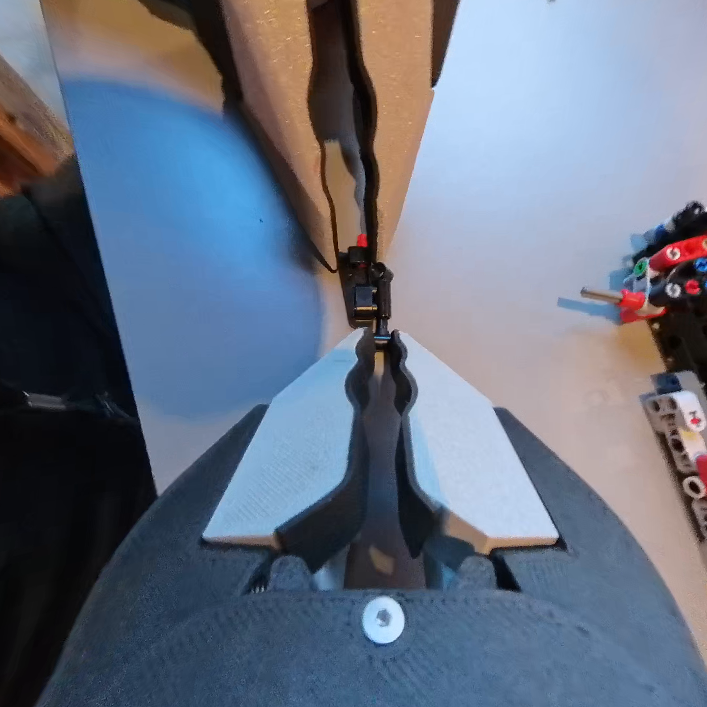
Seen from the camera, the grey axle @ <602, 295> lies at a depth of 138 mm.
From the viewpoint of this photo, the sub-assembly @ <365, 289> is 154 mm away.
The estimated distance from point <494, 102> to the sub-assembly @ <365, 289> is 131 mm.
